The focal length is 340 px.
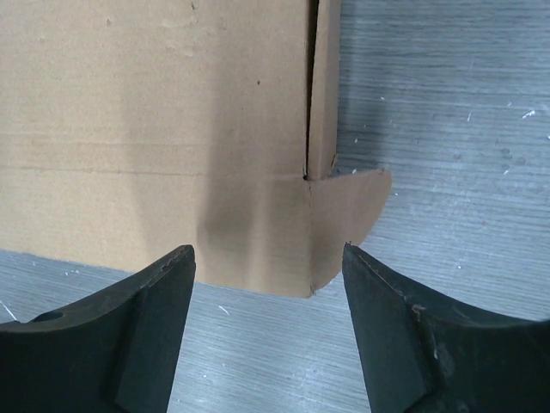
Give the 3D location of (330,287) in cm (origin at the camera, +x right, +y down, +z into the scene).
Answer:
(3.9, 5.0, 21.8)

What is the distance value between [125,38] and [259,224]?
0.100m

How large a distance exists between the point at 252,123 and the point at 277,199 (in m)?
0.033

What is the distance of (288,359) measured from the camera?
0.804ft

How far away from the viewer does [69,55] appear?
175 millimetres

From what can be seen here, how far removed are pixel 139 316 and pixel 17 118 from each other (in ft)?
0.493

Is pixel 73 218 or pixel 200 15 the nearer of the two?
pixel 200 15

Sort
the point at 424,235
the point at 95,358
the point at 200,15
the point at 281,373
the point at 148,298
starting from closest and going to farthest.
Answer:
the point at 95,358
the point at 148,298
the point at 200,15
the point at 424,235
the point at 281,373

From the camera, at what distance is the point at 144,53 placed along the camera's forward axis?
0.474ft

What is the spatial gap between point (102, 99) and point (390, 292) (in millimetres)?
154

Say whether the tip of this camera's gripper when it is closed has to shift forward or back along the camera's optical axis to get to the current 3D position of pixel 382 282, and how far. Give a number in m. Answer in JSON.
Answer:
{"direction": "back", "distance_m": 0.052}

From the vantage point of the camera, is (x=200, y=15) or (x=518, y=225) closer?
(x=200, y=15)

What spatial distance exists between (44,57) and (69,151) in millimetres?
56

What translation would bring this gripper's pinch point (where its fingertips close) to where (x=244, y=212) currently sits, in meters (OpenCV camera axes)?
(-0.009, -0.017, 0.002)

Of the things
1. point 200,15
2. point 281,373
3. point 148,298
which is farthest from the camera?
point 281,373

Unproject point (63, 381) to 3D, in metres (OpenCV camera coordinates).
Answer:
(-0.037, 0.031, 0.060)

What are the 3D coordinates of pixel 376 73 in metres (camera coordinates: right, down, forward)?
(0.055, -0.071, 0.174)

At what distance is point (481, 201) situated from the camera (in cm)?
17.9

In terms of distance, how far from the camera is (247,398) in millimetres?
268

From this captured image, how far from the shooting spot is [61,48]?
0.578ft

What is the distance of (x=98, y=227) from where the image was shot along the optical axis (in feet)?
0.584

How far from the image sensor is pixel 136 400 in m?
0.088

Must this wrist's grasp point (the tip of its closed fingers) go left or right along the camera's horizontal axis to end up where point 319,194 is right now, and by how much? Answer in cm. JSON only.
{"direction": "right", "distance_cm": 2.3}

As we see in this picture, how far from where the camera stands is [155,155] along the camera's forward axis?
15.8cm

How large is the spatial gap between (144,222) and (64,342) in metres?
0.114

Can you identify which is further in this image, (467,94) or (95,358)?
(467,94)

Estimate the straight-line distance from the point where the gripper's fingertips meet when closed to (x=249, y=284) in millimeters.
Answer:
22
